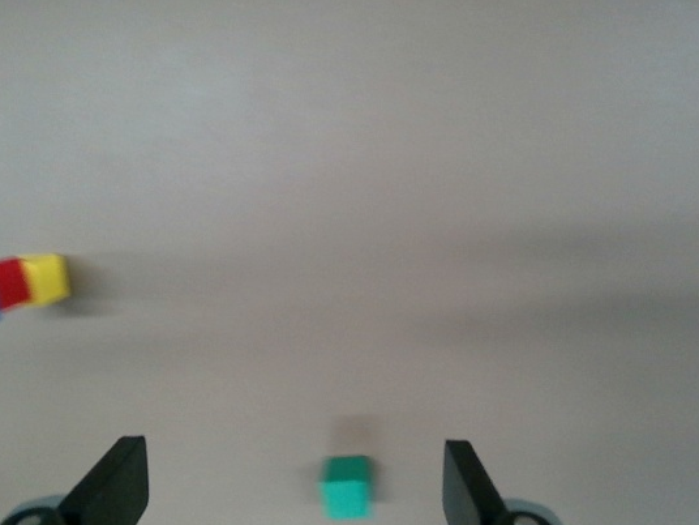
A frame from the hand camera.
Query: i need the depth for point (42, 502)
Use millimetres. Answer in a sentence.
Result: Measured from the camera, point (42, 502) is 664 millimeters away.
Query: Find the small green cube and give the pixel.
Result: (347, 486)
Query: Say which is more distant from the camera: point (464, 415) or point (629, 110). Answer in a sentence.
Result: Seen from the camera, of point (464, 415) and point (629, 110) the further one is point (464, 415).
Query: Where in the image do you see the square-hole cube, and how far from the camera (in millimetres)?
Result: I can't spot any square-hole cube.
